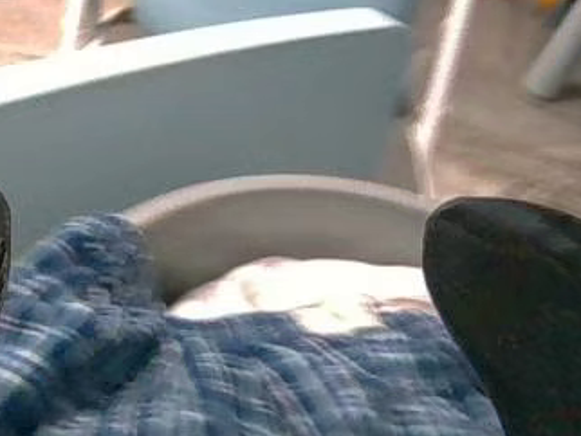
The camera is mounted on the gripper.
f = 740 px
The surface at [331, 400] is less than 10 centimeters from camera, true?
no
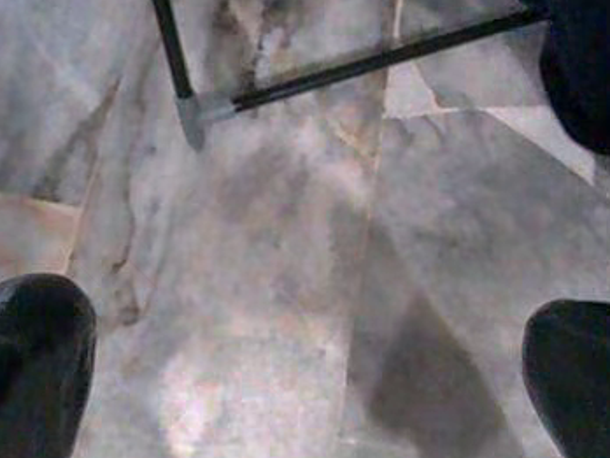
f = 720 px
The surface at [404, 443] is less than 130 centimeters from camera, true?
yes
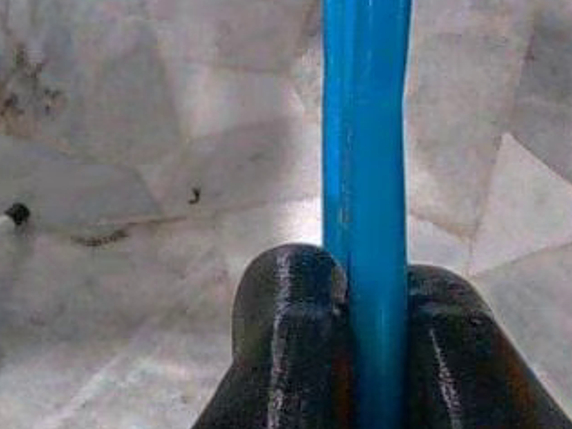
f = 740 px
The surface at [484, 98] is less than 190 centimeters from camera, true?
yes
